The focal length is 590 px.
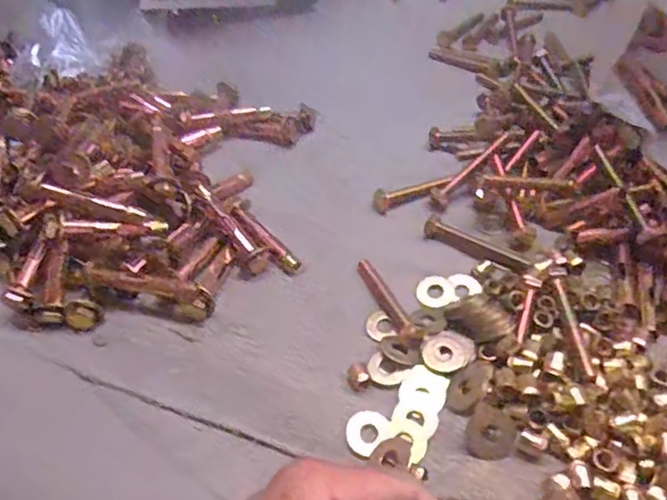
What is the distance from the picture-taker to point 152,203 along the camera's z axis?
0.348 m

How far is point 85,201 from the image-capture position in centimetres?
32.4

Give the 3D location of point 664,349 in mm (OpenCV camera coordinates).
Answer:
(158, 48, 284)

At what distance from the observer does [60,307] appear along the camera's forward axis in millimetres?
313

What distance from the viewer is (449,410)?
276 millimetres

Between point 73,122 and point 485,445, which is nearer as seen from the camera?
point 485,445

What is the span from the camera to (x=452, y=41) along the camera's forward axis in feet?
1.628

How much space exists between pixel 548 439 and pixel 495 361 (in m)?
0.044

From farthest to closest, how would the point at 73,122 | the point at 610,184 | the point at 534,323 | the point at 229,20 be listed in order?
the point at 229,20, the point at 73,122, the point at 610,184, the point at 534,323

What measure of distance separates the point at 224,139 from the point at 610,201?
0.252 m

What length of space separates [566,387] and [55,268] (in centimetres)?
26.3

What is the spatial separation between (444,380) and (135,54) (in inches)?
14.52

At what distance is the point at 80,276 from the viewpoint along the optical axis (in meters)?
0.319

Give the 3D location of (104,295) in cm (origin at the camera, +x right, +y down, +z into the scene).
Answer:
(-12.4, 2.5, 32.1)

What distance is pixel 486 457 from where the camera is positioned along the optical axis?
259 millimetres

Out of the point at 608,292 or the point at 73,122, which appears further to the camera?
the point at 73,122

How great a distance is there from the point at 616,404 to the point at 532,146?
6.97 inches

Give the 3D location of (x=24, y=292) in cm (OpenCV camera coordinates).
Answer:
(-16.0, 2.2, 30.9)

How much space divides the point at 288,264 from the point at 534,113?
193 millimetres

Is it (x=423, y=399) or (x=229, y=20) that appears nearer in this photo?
(x=423, y=399)

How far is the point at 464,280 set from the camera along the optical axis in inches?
12.92

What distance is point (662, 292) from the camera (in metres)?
0.307

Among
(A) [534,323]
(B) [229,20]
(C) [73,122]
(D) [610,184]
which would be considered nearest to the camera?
(A) [534,323]
